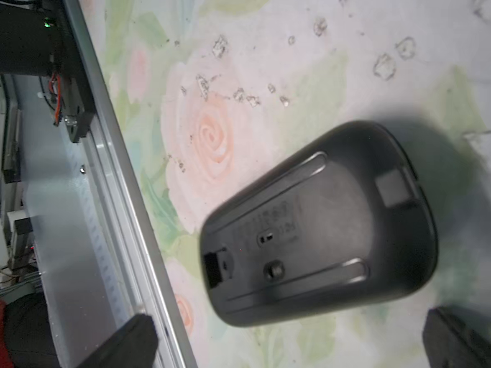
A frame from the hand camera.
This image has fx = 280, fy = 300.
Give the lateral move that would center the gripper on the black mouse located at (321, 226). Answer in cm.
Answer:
1.2 cm to the right
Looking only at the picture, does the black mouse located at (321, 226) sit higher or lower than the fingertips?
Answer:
higher
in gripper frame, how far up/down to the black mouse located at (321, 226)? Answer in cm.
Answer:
2.9 cm up
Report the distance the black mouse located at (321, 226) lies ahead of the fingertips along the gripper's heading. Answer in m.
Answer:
0.010 m
